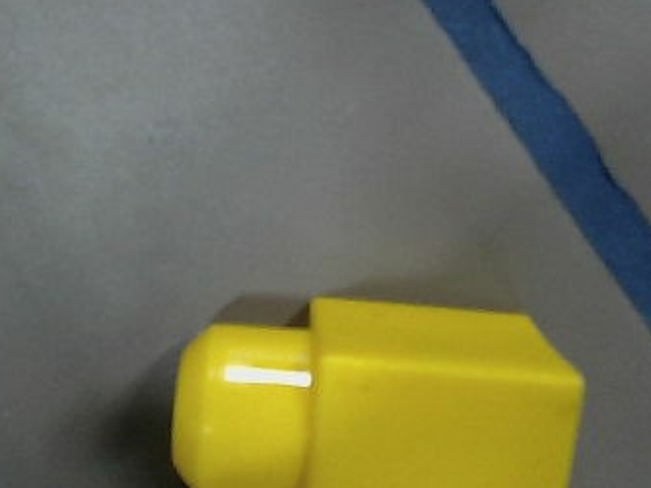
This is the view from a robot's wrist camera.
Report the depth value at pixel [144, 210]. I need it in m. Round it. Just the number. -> 0.15
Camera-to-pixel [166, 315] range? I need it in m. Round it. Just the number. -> 0.16
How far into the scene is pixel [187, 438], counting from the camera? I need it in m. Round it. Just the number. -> 0.13
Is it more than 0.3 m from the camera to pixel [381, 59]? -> Nope.
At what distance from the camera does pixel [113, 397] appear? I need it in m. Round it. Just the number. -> 0.16
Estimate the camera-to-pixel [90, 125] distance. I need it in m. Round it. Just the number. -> 0.15
